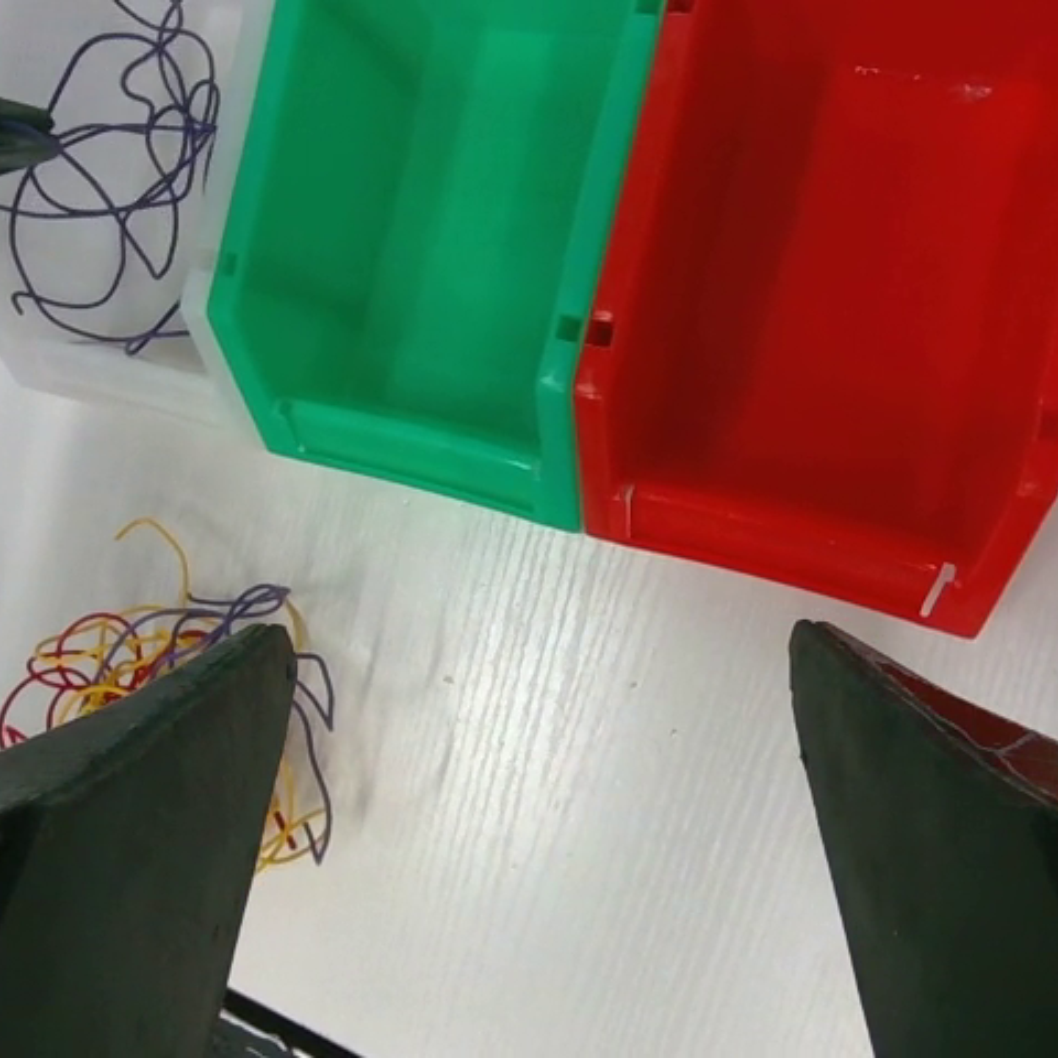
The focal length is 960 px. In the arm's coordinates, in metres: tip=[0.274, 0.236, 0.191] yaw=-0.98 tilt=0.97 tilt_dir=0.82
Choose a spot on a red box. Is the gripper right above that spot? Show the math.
Red box: at (882, 170)
Spot straight below the gripper: (712, 602)
Error right in the image ≈ 0.057 m
Error up in the image ≈ 0.139 m
Image right, in the arm's axes = (cos(yaw), sin(yaw)) = (cos(-0.98), sin(-0.98)) = (0.557, -0.830)
Image up, in the arm's axes = (-sin(yaw), cos(yaw)) = (0.830, 0.557)
Move = error right · image right + error up · image up = 0.057 · (0.557, -0.830) + 0.139 · (0.830, 0.557) = (0.147, 0.030) m
Goal = tip + move = (0.274, 0.236) + (0.147, 0.030) = (0.421, 0.266) m
Distance to move = √(0.147² + 0.030²) = 0.150 m
Lined up (within 0.02 m)? 0.150 ≥ 0.02, so no
